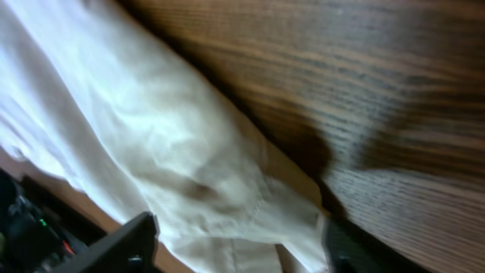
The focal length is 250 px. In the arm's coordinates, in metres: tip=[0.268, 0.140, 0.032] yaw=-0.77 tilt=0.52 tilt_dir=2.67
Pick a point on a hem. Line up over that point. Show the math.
Hem: at (239, 229)
Spot straight below the gripper: (258, 198)
Offset right in the picture ≈ -0.006 m
Offset up in the picture ≈ -0.020 m
Picture right, in the arm's axes = (cos(yaw), sin(yaw)) = (cos(-0.77), sin(-0.77)) = (0.718, -0.696)
Picture up, in the arm's axes = (-sin(yaw), cos(yaw)) = (0.696, 0.718)
Move = offset right × picture right + offset up × picture up = -0.006 × (0.718, -0.696) + (-0.020) × (0.696, 0.718) = (-0.018, -0.010) m
Goal = tip + move = (0.268, 0.140) + (-0.018, -0.010) = (0.250, 0.130) m
Distance to move = √((-0.018)² + (-0.010)²) = 0.021 m
Lined up to begin with (within 0.02 m)? 0.021 ≥ 0.02, so no
